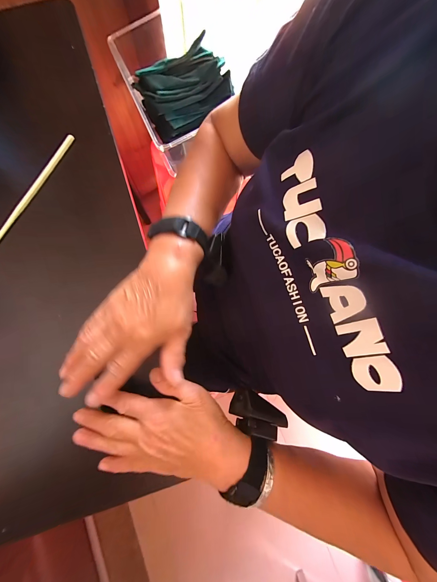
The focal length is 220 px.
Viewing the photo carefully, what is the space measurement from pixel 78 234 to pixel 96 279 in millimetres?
124

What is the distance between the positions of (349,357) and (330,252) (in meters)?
0.077

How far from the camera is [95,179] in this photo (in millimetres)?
449

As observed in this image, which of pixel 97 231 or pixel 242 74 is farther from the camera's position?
pixel 242 74

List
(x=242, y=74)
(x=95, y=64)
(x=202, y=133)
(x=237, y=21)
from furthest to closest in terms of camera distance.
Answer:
(x=242, y=74), (x=237, y=21), (x=95, y=64), (x=202, y=133)

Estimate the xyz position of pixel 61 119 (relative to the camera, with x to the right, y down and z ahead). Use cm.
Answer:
(-26.4, -28.5, 36.4)

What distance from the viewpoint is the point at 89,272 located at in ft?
1.902

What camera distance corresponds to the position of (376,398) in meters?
0.150

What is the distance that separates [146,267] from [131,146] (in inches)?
32.59

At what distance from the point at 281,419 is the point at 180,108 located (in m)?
0.629

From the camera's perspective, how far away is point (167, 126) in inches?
20.44

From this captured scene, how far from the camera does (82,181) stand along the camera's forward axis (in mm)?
447

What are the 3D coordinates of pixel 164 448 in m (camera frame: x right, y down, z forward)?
(-0.055, 0.159, 0.214)

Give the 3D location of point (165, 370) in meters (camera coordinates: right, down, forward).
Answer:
(-0.055, 0.082, 0.218)

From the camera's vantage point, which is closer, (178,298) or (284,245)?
(284,245)

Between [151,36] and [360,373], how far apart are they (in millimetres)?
729

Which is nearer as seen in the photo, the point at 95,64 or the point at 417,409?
the point at 417,409

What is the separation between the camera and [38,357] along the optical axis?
21.04 inches

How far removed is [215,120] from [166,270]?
19.9 cm

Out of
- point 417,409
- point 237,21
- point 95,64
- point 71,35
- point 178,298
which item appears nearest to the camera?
point 417,409

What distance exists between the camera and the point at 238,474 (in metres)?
0.207

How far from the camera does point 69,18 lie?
1.236 feet

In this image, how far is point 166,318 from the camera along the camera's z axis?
215 millimetres
